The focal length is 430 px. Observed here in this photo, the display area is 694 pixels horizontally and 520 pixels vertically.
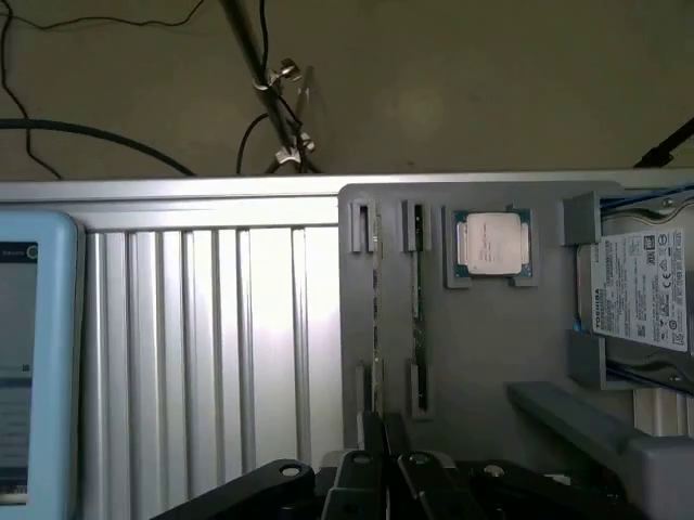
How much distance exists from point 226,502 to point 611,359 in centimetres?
25.9

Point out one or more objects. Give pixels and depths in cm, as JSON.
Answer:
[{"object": "ribbed metal table", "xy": [205, 348], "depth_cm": 30.4}, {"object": "processor chip", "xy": [490, 243], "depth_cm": 29.0}, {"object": "grey holder tray", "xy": [477, 359], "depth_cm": 30.2}, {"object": "hard drive", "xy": [645, 291], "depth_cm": 23.2}]

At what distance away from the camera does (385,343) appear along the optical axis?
29.9 centimetres

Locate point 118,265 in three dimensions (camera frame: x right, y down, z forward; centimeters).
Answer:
(-16.2, 0.1, 30.3)

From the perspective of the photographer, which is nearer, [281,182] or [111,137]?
[281,182]

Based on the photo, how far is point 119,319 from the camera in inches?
11.87

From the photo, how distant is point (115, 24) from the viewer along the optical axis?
116.8 centimetres

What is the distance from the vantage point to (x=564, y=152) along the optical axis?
1197mm

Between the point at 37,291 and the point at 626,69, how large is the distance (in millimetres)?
1493

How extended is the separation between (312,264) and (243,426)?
0.413 ft

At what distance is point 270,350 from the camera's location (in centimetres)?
30.6

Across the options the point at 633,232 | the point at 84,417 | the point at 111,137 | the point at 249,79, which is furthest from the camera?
the point at 249,79

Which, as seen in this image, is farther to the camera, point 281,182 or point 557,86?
point 557,86

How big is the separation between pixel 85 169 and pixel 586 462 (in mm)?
1285

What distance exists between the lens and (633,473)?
0.173 metres

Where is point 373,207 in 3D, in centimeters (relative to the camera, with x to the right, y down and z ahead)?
(1.8, -3.8, 28.0)

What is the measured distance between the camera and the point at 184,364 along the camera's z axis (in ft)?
0.998

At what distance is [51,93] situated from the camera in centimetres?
115.3
